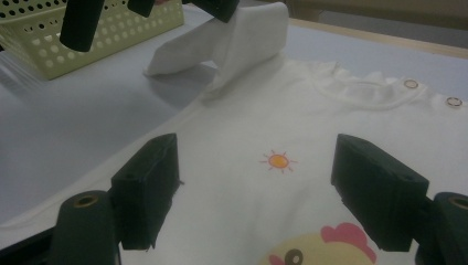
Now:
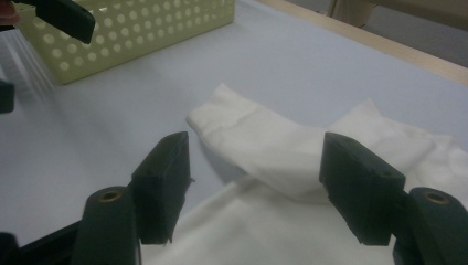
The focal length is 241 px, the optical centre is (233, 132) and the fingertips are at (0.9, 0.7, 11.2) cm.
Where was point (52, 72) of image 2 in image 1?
[39, 69]
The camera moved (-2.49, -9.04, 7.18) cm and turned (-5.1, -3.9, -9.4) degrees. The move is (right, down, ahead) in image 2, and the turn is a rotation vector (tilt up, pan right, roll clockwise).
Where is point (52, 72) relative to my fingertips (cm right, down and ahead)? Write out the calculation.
Same point in image 1: (39, 69)
Lens distortion: small
With the camera's turn undone = (39, 69) rotated by (5.1, 3.9, 9.4) degrees = (73, 20)
Disparity in y = 20 − 72 = -52 px
Pixels from centre = 20 − 132 = -112 px
Depth = (focal length × move down − pixels from centre × move ahead) ÷ disparity = (241 × (-9.04) − (-112) × 7.18) ÷ (-52) = (-2178.64 − (-804.16)) ÷ (-52) = -1374.48 ÷ (-52) = 26.4 cm
Right of the camera ≈ -20.1 cm
Down from the camera ≈ -6.7 cm
From the fingertips = (right, down, depth) − fingertips = (-20.1, -6.7, 26.4) − (0.9, 0.7, 11.2) = (-21.0, -7.4, 15.2) cm
If I closed now, would that point be between the fingertips? no
